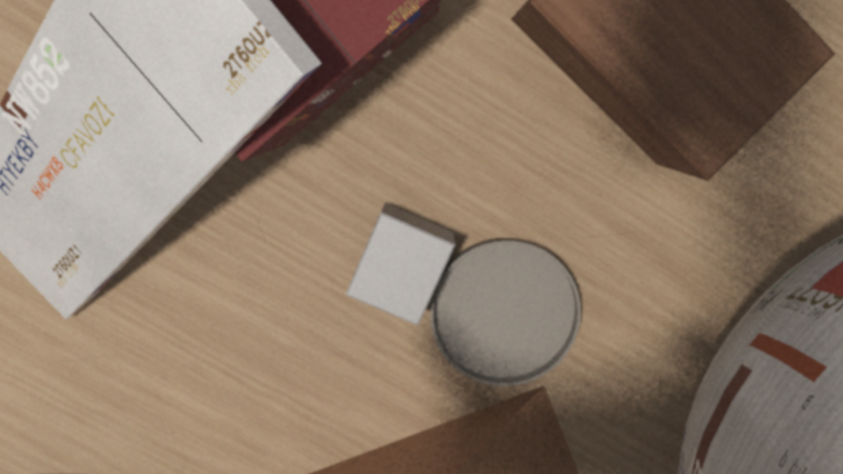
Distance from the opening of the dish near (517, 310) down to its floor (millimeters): 7 mm
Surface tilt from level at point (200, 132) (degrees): 35 degrees
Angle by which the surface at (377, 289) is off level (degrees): 0 degrees
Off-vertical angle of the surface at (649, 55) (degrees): 90 degrees
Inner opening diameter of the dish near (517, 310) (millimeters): 56 mm
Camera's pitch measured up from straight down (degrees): 10 degrees
